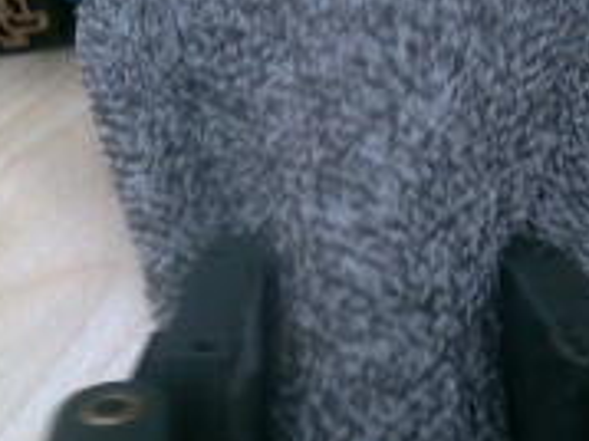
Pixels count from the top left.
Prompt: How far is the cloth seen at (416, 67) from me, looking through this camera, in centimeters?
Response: Roughly 9.6 centimeters from the viewpoint.

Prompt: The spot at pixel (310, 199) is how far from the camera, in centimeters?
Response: 9.1 centimeters.

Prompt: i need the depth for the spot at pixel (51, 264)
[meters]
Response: The camera is 0.131 meters from the spot at pixel (51, 264).

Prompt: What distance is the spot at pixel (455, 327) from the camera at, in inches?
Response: The depth is 3.3 inches.

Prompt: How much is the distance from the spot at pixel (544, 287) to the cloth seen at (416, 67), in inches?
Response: Around 1.3 inches, point to point.

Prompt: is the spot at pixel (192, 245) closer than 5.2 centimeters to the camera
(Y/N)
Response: N.

